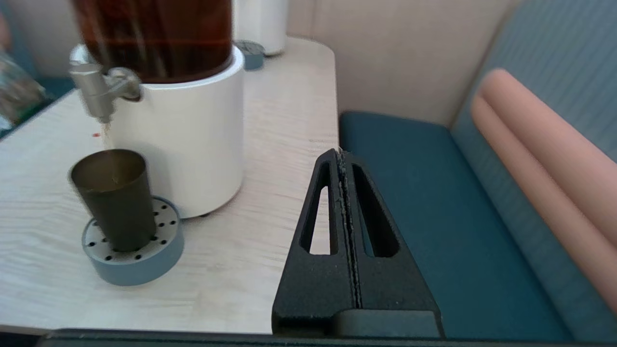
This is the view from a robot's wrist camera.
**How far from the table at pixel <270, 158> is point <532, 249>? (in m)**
0.853

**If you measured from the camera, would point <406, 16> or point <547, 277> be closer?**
point <547, 277>

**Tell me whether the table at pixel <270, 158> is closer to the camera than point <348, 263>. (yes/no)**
No.

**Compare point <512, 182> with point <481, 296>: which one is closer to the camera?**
point <481, 296>

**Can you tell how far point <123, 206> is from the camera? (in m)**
0.348

